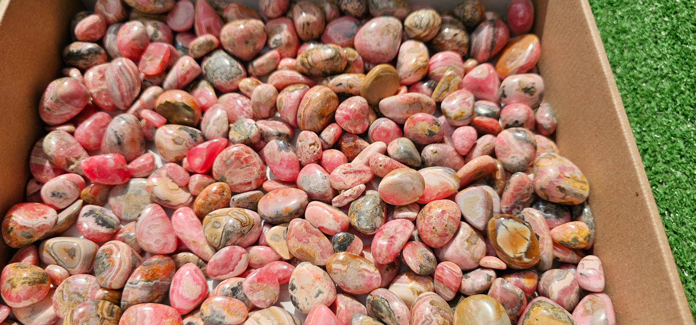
For the log: distance between the bright pink stone at (x=191, y=232) and the pale pink stone at (x=188, y=288)? Answer in a sentence. A string stretched from the bright pink stone at (x=191, y=232) to the pale pink stone at (x=188, y=288) would measure 29 mm.
distance from camera to the oval polished stone at (x=231, y=227)? Answer in a sentence. The distance between the lens and the oval polished stone at (x=231, y=227) is 228 mm.
What depth does the camera see point (x=547, y=8) at? Answer in a sentence. The distance from the camera to point (x=547, y=8) is 280 mm.
How far is the oval polished stone at (x=231, y=227) away from the pink banded stone at (x=353, y=273)? Answer in a sentence. From the oval polished stone at (x=231, y=227) to the pink banded stone at (x=353, y=273) it is 63 mm.
how far between point (x=547, y=8) and the rhodochrosite tumbled stone at (x=513, y=240)
Answer in a sentence. distance from point (x=547, y=8) to the rhodochrosite tumbled stone at (x=513, y=240) is roughly 148 mm
